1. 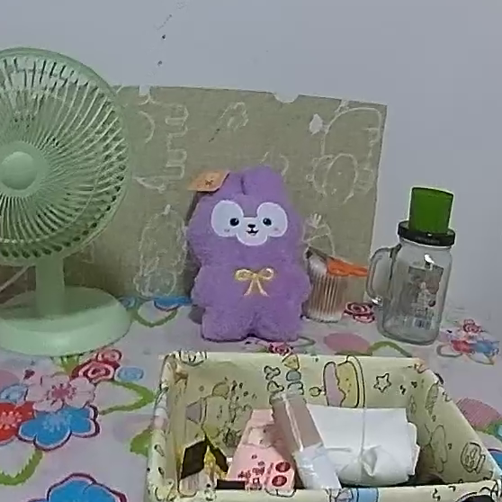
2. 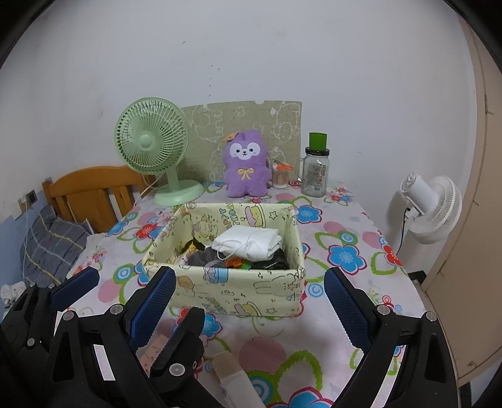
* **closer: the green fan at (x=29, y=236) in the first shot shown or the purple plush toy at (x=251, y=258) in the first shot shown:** green fan
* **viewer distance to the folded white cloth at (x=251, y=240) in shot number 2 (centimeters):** 25
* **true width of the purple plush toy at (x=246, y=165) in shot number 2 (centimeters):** 12
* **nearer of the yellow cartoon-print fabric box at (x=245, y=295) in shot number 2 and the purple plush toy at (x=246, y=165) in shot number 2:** yellow cartoon-print fabric box
